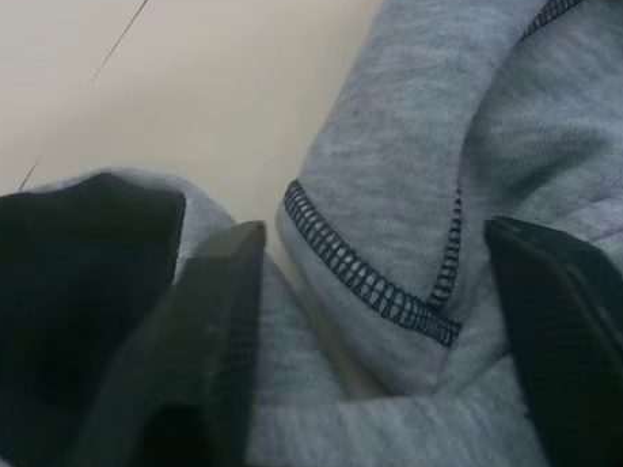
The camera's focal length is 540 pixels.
1. Check: the point at <276, 242> nearer than 60 millimetres to camera?
1. Yes
2. No
2
2. Which is farther away in this picture, the point at <106, 16> or the point at <553, 143>?
1. the point at <553, 143>
2. the point at <106, 16>
2
3. how far the point at <553, 143> from the point at <288, 239>
1. 32 millimetres
2. 10 millimetres
3. 56 millimetres
4. 18 millimetres
3
4. Of the point at <312, 331> and the point at <259, 137>, which is a longer way from the camera?
1. the point at <312, 331>
2. the point at <259, 137>
2
5. What is the distance between the camera and the point at <288, 239>?
1. 74 millimetres
2. 112 millimetres
2
6. Depth to the point at <225, 353>, please.
1. 64 millimetres
2. 30 millimetres
1
7. how far is the point at <276, 242> from the point at <312, 331> in real life
21 millimetres
